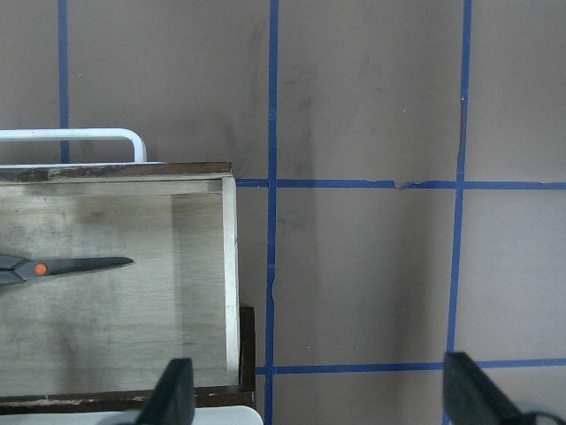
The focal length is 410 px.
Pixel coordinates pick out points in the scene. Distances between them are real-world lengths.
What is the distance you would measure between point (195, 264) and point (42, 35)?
330 mm

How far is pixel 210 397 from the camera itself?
0.309m

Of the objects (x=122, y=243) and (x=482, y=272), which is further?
(x=482, y=272)

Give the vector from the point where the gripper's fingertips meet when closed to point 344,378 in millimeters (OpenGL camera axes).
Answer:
(63, -160, -375)

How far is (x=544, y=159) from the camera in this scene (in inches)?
20.85

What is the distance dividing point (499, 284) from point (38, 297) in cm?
53.7

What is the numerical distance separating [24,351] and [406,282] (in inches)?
16.87

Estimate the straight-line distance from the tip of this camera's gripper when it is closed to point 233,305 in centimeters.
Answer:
19.7

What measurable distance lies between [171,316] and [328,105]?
302 millimetres

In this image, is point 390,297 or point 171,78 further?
point 390,297

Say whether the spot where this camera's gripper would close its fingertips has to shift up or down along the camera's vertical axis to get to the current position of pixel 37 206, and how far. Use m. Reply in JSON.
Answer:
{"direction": "up", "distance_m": 0.063}

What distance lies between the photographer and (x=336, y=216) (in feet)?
1.691

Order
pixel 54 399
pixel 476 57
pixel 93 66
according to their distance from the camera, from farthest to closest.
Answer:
pixel 476 57 → pixel 93 66 → pixel 54 399

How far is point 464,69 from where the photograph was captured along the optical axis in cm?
51.1

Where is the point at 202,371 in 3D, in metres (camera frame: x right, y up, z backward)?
(-0.083, -0.155, -0.392)

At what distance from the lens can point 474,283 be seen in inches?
21.15

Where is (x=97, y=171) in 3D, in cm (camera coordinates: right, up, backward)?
(-14.9, 3.0, -32.0)

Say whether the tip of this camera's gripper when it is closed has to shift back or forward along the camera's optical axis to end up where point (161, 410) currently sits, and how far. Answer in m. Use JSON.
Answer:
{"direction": "back", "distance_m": 0.049}

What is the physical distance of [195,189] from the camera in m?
0.362

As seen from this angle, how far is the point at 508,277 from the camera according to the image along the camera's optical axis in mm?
540

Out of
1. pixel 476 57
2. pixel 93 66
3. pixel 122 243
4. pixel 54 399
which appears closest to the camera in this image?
pixel 54 399

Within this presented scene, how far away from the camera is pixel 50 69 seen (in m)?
0.475

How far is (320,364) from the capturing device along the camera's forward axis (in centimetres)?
53.1

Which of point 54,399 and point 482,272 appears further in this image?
point 482,272

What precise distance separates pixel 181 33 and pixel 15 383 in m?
0.406

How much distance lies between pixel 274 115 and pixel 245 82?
5.2 cm

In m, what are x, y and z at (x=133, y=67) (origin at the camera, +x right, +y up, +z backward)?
(-0.183, 0.168, -0.482)
